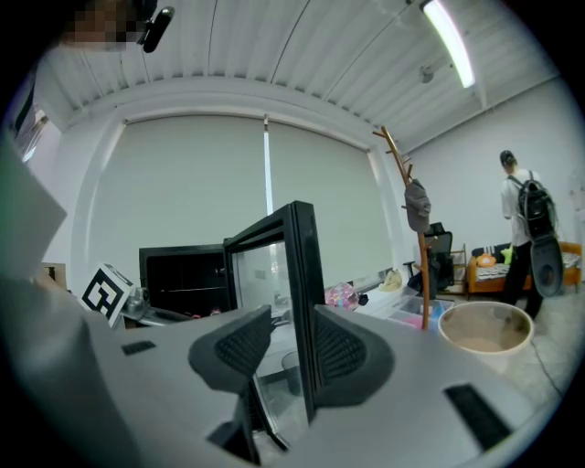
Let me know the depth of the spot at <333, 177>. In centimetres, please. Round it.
157 cm, roughly.

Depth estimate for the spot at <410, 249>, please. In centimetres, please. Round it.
Depth: 171 cm.

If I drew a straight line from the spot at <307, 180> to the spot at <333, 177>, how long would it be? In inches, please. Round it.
The distance is about 15 in.

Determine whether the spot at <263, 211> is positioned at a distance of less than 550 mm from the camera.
no

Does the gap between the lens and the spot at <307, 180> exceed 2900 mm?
no

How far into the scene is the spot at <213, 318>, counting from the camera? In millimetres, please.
Roughly 74 mm from the viewpoint.

